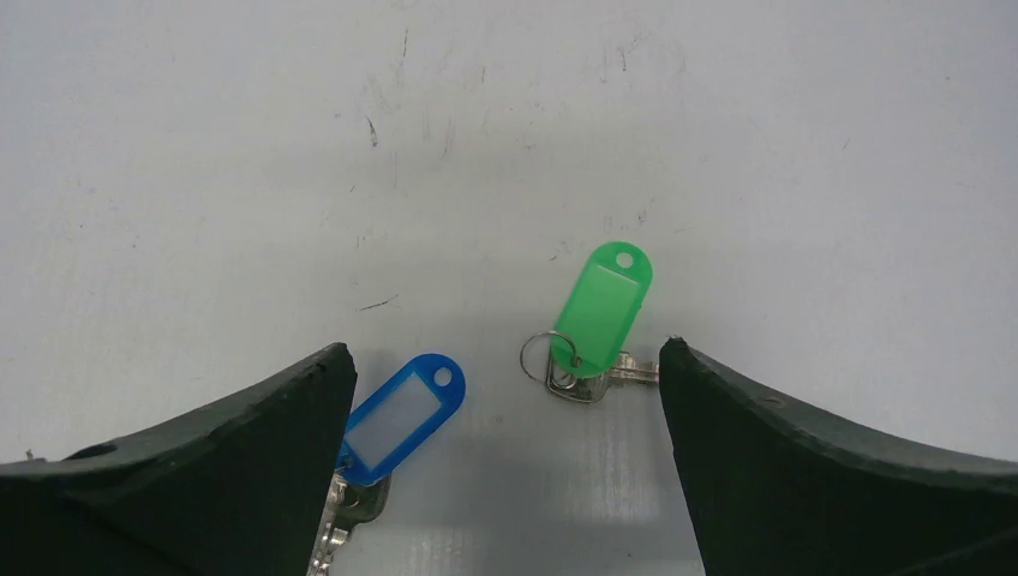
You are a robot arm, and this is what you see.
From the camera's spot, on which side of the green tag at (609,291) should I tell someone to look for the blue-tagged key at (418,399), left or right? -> left
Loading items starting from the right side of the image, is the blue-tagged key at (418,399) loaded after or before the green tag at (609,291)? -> after
